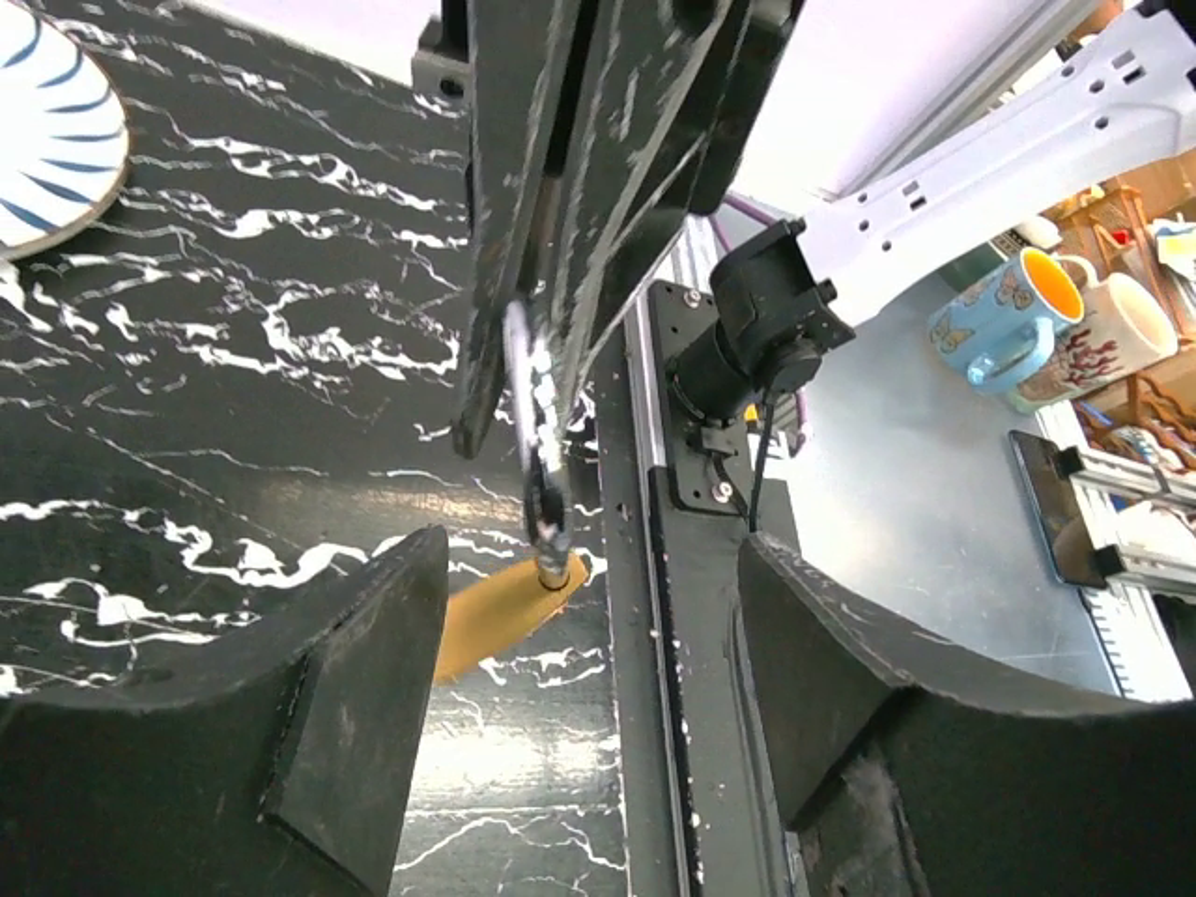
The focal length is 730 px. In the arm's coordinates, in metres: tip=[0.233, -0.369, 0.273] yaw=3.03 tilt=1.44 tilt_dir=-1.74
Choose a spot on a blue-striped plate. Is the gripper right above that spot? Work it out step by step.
Blue-striped plate: pixel (64, 144)
Going straight down, the gripper lands at: (542, 592)
Gap right in the picture ≈ -0.221 m
Gap up in the picture ≈ 0.294 m
Picture right, in the arm's axes = (cos(yaw), sin(yaw)) = (cos(3.03), sin(3.03)) = (-0.994, 0.111)
Picture up, in the arm's axes = (-sin(yaw), cos(yaw)) = (-0.111, -0.994)
Move = gap right × picture right + gap up × picture up = -0.221 × (-0.994, 0.111) + 0.294 × (-0.111, -0.994) = (0.187, -0.317) m
New position = tip + move = (0.233, -0.369) + (0.187, -0.317) = (0.420, -0.686) m
Distance to move = √(0.187² + (-0.317)²) = 0.368 m
Lined up (within 0.02 m)? 0.368 ≥ 0.02, so no
